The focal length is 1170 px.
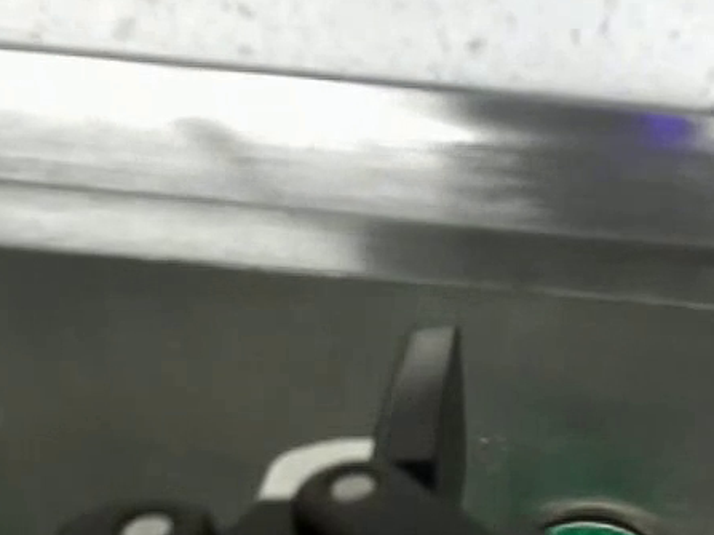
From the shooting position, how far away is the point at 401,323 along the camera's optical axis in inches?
14.20

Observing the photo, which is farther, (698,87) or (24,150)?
(24,150)

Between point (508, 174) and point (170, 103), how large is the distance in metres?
0.051

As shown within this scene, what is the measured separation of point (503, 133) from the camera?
17.0 cm

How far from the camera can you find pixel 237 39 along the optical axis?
0.557 ft

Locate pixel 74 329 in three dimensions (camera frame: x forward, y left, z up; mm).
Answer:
(376, 84, -19)

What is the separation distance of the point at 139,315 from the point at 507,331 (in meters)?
0.111

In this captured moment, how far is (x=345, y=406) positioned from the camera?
38.6cm

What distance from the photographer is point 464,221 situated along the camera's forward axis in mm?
179

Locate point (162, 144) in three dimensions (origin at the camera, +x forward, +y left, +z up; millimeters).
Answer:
(181, 28, 18)

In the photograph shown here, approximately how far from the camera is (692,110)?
0.164 m

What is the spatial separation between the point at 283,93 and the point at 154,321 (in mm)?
208

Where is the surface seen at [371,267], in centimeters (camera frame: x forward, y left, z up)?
(18.9, -0.3, 0.0)

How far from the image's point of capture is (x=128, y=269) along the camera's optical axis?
1.174 feet

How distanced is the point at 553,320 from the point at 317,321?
0.237ft

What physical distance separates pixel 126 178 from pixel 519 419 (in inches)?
8.83

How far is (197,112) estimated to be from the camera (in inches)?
6.99

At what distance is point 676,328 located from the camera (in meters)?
0.348

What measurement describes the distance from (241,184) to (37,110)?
0.031 meters
